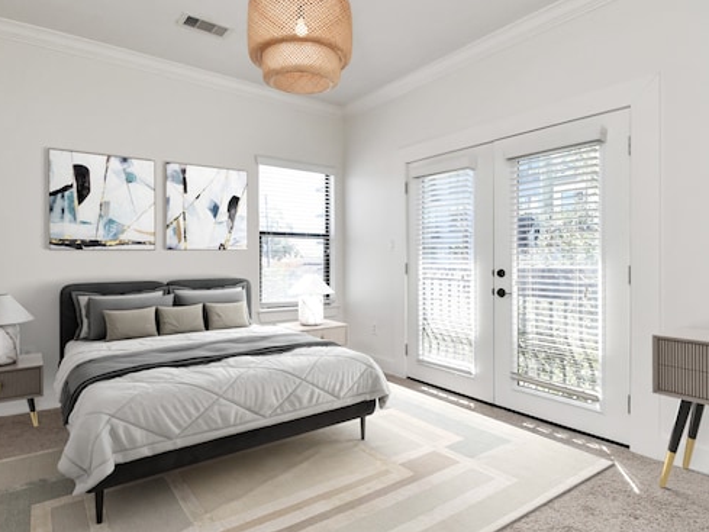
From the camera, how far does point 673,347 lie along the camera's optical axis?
242 cm

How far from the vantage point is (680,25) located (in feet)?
9.15

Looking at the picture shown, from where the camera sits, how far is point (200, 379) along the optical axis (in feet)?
7.76

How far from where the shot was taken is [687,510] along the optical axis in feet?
7.66

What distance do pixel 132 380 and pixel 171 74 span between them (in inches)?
119

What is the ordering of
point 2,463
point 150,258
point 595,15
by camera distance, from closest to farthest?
point 2,463 → point 595,15 → point 150,258

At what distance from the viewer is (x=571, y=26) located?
10.8ft

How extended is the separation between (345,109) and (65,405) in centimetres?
414

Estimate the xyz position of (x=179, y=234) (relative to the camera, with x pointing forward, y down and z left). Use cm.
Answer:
(420, -30, 163)

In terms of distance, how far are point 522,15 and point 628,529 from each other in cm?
326

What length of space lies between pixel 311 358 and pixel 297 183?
2764 mm

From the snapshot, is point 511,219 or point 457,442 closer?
point 457,442

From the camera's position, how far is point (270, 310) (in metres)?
4.80

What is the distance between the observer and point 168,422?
2160mm

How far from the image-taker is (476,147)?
392 cm

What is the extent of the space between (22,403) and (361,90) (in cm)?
417

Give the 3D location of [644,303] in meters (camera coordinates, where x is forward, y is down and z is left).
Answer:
(2.97, 0.23, -1.78)

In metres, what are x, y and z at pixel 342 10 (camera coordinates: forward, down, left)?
(2.17, -1.22, 0.06)

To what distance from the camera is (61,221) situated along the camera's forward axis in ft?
11.8

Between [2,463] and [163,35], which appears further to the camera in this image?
[163,35]

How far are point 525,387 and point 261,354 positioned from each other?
206 cm

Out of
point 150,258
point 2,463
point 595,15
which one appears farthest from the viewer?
point 150,258

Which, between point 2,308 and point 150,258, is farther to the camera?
point 150,258
